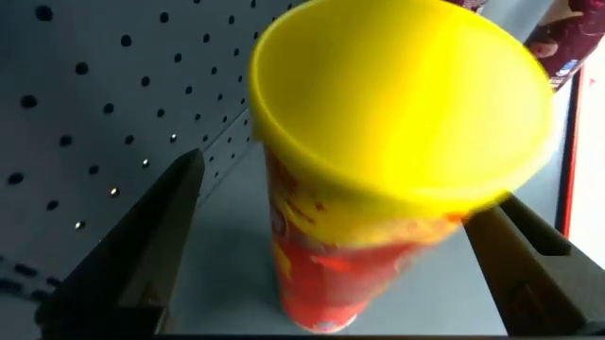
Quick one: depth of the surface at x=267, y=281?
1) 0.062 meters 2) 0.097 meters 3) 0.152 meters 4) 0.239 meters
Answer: 4
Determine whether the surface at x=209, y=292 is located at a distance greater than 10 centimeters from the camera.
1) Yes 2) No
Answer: 1
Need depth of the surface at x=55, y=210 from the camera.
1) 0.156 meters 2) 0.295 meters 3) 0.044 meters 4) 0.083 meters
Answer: 1
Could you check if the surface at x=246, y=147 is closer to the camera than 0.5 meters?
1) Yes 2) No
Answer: 1
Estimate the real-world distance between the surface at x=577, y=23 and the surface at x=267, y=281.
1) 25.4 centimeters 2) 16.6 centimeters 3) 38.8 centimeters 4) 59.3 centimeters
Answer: 3
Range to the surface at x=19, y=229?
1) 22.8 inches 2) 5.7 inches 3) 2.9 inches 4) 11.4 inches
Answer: 2
